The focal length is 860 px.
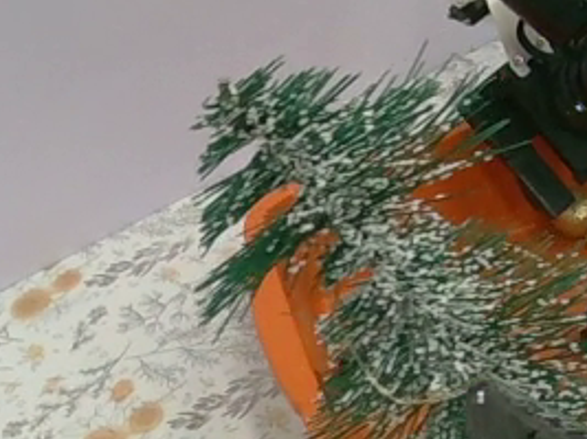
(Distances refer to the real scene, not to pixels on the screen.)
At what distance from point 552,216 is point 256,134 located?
0.450 metres

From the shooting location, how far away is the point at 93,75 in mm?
744

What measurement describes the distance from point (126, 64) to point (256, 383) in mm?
304

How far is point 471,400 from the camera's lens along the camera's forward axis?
0.147m

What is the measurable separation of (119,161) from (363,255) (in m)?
0.647

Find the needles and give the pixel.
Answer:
(396, 275)

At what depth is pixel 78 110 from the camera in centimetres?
75.4

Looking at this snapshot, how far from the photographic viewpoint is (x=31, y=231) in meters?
0.792

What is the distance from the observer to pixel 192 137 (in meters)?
0.824

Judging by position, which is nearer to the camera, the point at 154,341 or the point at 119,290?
the point at 154,341

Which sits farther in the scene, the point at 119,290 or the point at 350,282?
the point at 119,290

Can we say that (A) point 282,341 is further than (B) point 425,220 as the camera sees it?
Yes

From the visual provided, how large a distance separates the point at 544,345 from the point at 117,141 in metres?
0.646

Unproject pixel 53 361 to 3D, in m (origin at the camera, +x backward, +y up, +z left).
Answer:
(-0.720, -0.123, 0.207)

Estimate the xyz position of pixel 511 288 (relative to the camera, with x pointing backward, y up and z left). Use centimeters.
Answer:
(-18.7, -1.5, -4.6)

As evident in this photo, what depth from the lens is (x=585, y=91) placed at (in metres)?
0.510

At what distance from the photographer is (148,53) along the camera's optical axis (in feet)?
2.487

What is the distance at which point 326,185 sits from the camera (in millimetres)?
176
